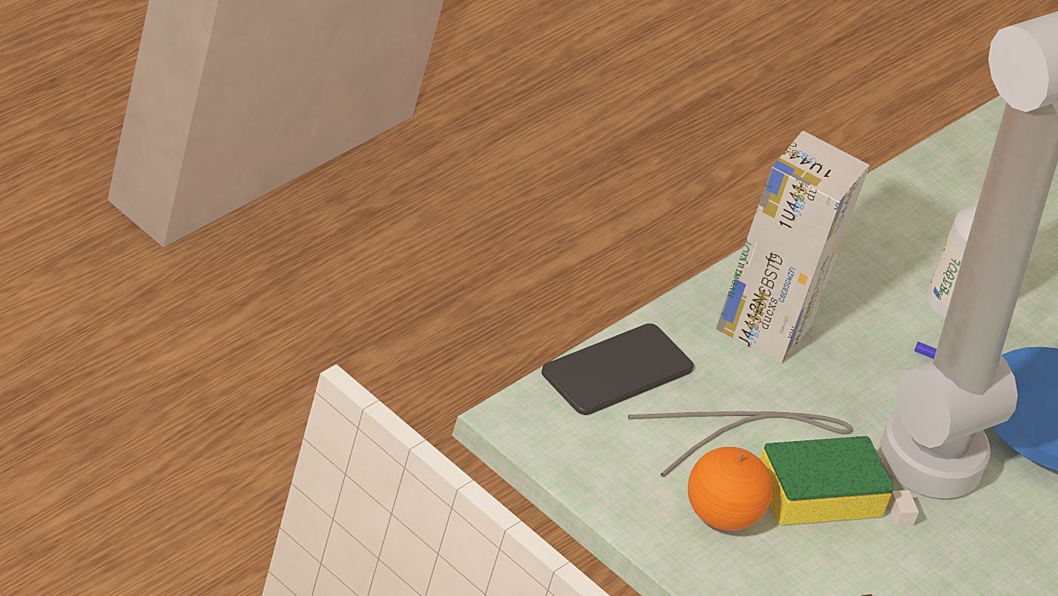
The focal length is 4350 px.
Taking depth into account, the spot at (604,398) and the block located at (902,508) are 0.30 metres apart.
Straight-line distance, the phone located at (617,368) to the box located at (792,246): 0.20 metres.
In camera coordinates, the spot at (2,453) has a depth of 5.14 metres.
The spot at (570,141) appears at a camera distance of 5.79 metres.
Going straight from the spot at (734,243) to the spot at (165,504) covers 0.96 metres.
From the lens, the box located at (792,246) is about 4.12 metres away.
